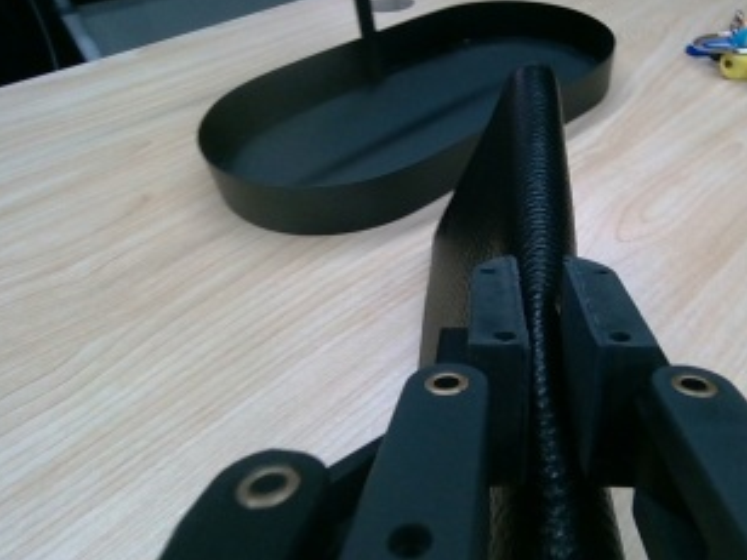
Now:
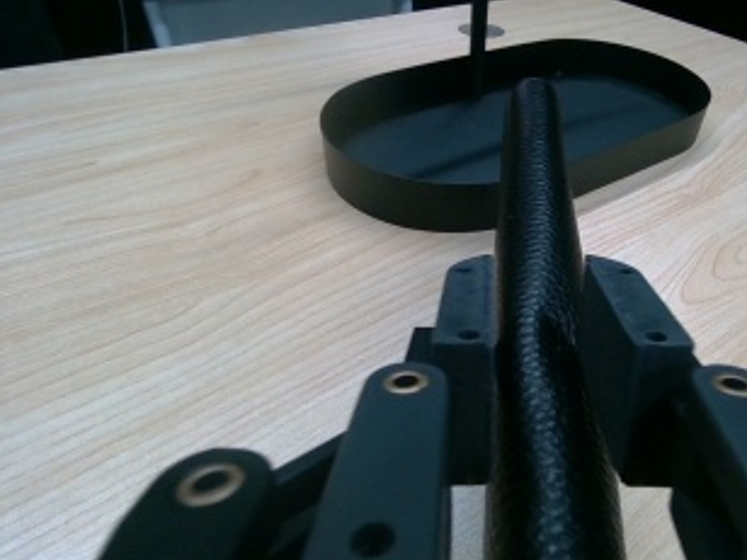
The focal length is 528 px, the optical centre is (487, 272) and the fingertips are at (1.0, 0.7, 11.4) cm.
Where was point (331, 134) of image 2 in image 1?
[211, 151]
